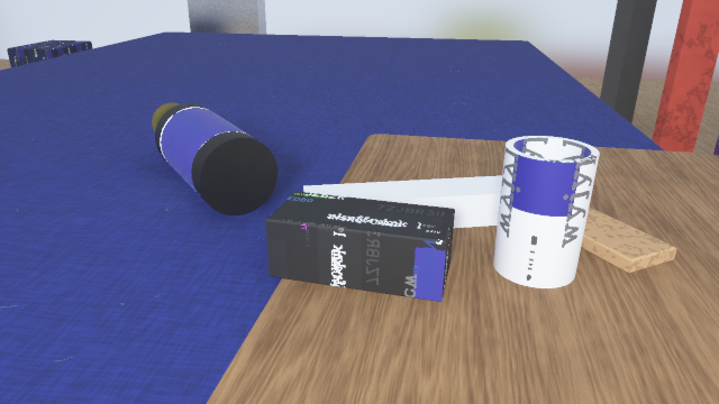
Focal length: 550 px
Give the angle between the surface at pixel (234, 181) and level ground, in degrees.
About 90 deg.

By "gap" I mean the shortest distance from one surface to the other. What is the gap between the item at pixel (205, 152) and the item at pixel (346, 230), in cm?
About 5.0cm.

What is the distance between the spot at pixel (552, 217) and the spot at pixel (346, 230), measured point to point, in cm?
About 8.7cm.

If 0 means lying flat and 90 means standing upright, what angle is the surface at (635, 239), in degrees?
About 0 deg.

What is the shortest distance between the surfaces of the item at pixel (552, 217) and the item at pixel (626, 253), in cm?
About 1.7cm.

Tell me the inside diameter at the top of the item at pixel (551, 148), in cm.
About 3.2cm.

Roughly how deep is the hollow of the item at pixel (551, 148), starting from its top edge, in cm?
About 5.7cm.

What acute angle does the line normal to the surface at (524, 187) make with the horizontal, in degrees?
About 1 deg.

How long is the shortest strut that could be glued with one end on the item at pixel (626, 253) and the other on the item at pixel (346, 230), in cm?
About 7.0cm.

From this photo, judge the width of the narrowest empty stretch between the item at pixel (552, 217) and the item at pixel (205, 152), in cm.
About 13.1cm.

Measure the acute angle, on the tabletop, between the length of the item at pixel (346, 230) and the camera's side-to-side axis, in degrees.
About 15 deg.

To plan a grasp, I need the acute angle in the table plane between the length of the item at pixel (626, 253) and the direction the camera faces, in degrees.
About 26 deg.

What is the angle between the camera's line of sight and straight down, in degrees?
About 67 deg.

